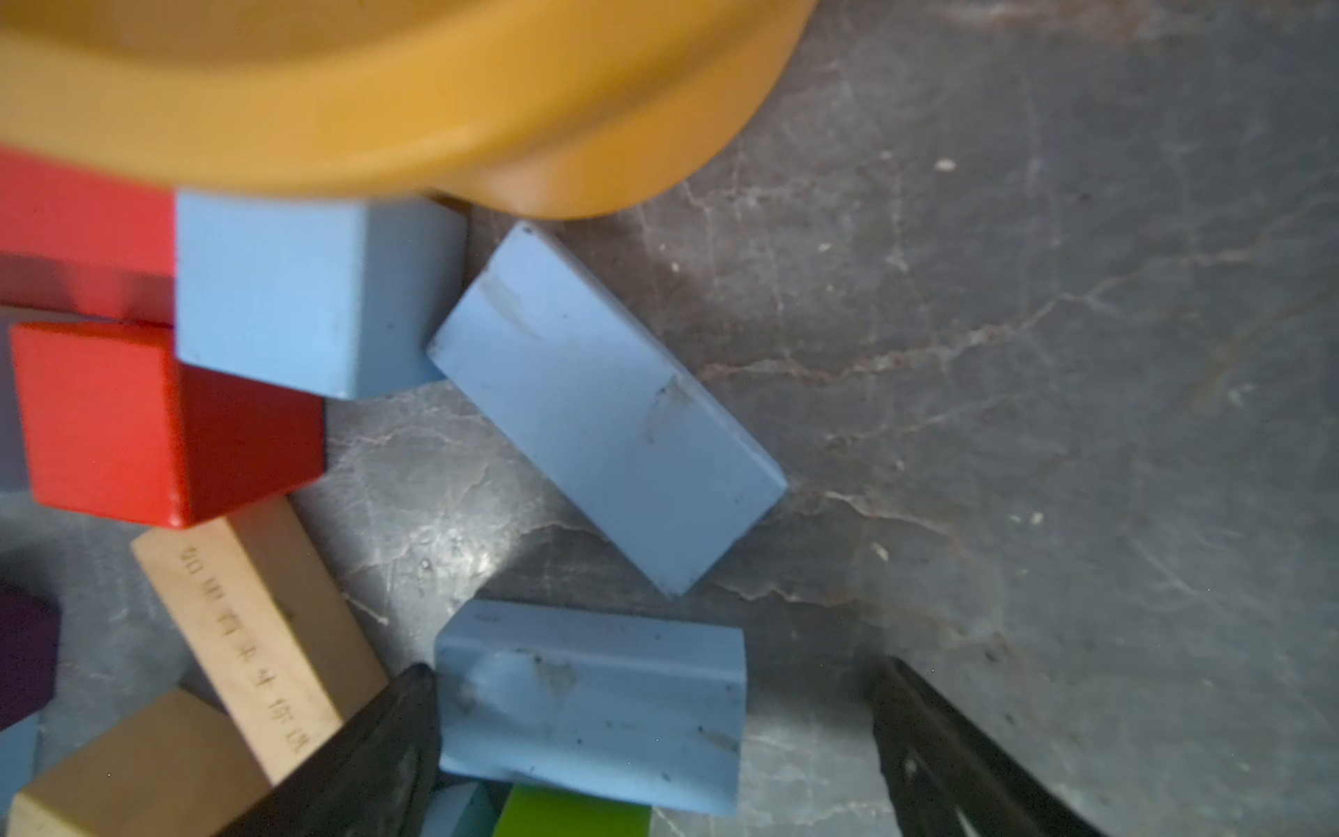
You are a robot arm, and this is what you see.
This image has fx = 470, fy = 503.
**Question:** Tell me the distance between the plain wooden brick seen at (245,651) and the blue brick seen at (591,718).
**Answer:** Roughly 7.4 centimetres.

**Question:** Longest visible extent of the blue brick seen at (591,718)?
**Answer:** Roughly 5.9 centimetres.

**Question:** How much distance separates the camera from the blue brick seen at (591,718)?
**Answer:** Roughly 8.8 centimetres.

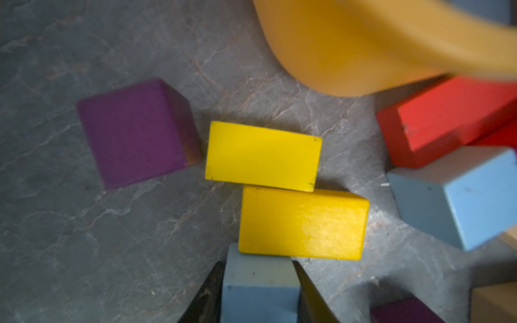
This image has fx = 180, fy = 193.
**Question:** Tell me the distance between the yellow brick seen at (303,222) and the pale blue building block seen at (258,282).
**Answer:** Roughly 3.0 centimetres.

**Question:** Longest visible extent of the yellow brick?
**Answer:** Roughly 5.9 centimetres.

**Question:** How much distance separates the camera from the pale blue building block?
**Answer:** Roughly 7.0 centimetres.

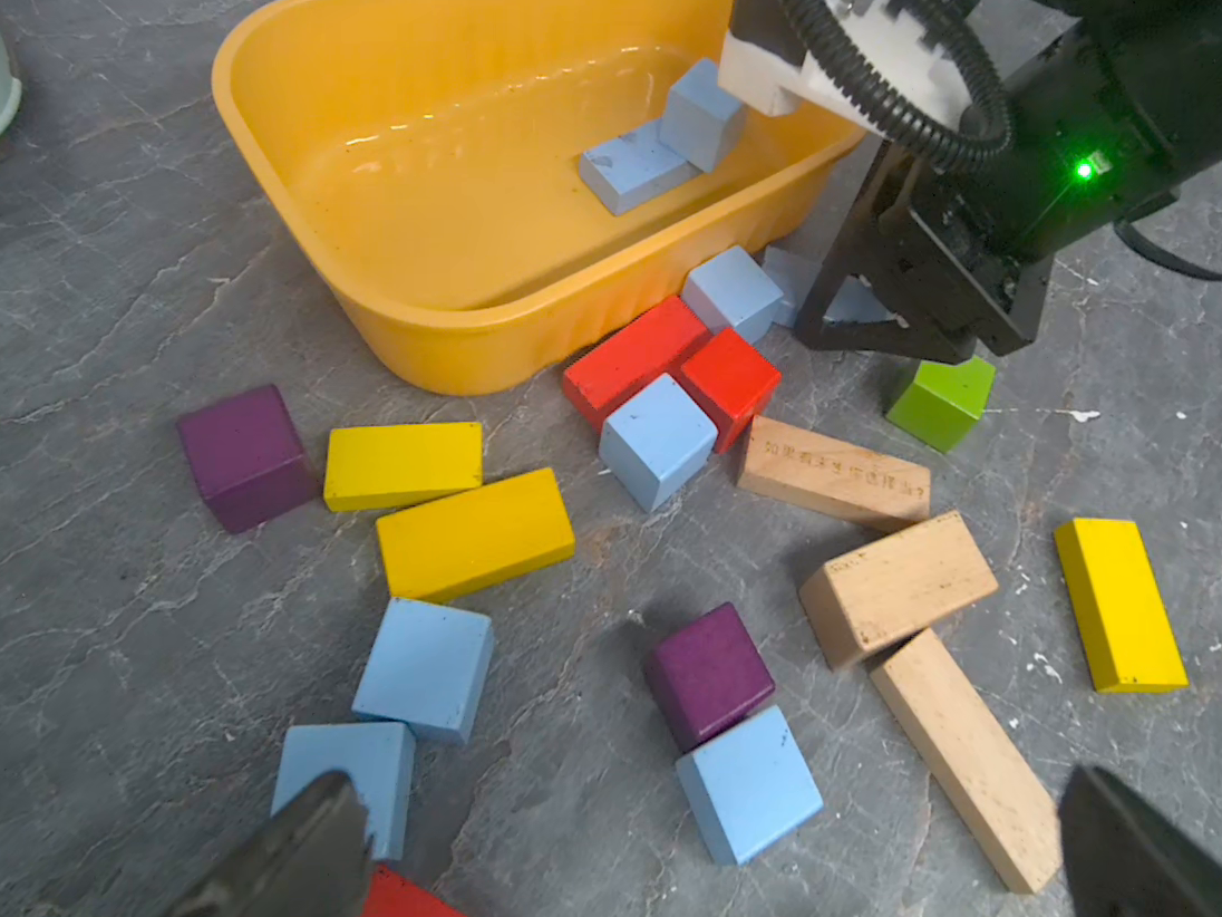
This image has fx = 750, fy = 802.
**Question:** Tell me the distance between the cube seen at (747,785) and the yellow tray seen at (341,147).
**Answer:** Roughly 28.8 centimetres.

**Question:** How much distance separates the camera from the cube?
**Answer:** Roughly 21.4 centimetres.

